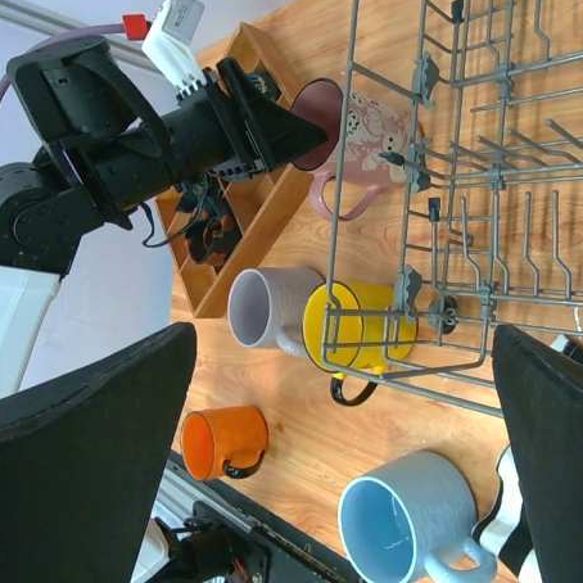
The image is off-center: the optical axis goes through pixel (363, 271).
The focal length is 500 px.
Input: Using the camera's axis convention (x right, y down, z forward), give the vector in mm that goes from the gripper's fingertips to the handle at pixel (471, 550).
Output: (100, 220, 277)
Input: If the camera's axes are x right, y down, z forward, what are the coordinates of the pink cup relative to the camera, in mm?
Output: (13, -136, 468)
